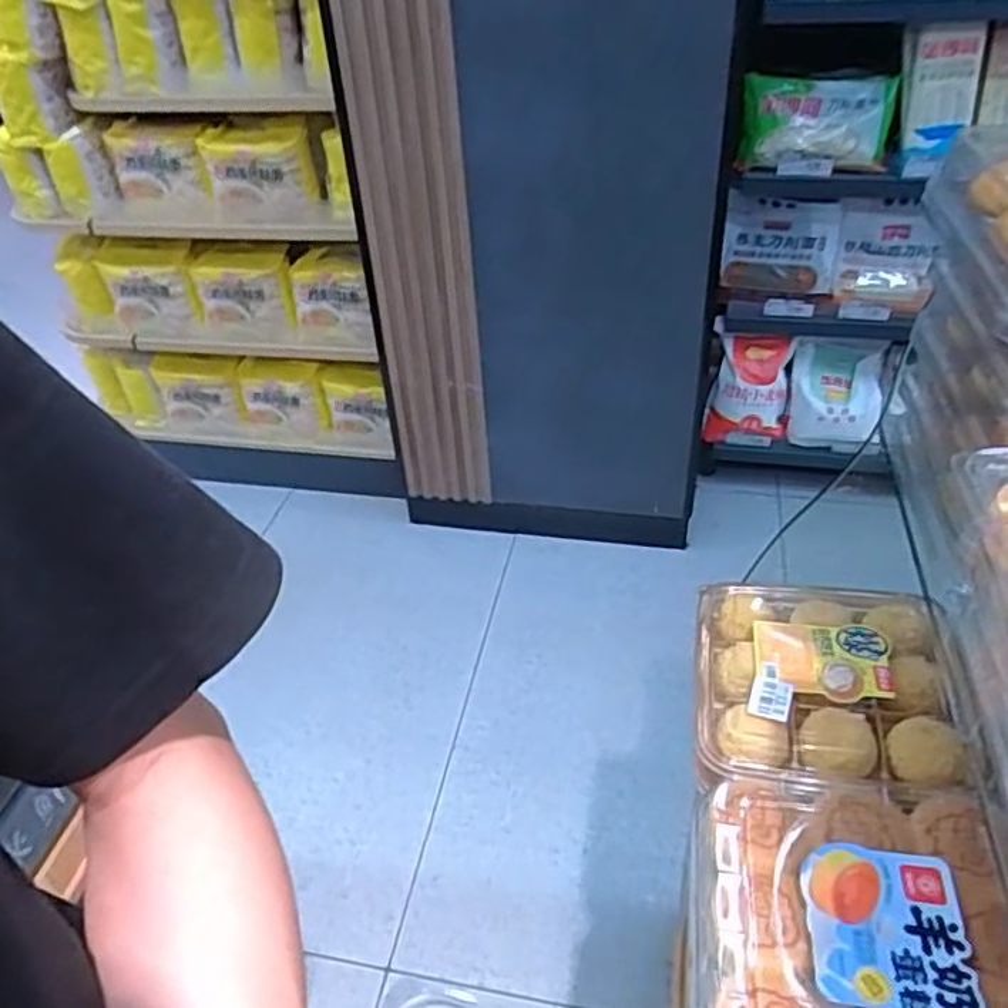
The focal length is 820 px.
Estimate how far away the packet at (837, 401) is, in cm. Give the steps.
Edge pixels: (838, 339), (838, 451)
Physical size ≈ 24.3 cm
Size in pixels = 451 − 339 = 112 px
Depth = focal length × physical size ÷ size in pixels = 820 × 24.3 ÷ 112 = 177.9 cm
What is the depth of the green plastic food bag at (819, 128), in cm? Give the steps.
Edge pixels: (742, 121), (892, 124)
Physical size ≈ 27.8 cm
Size in pixels = √((892 − 742)² + (124 − 121)²) = 150 px
Depth = focal length × physical size ÷ size in pixels = 820 × 27.8 ÷ 150 = 152.0 cm
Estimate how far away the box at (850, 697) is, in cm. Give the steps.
Edge pixels: (694, 724), (964, 726)
Physical size ≈ 22.8 cm
Size in pixels = √((964 − 694)² + (726 − 724)²) = 270 px
Depth = focal length × physical size ÷ size in pixels = 820 × 22.8 ÷ 270 = 69.2 cm
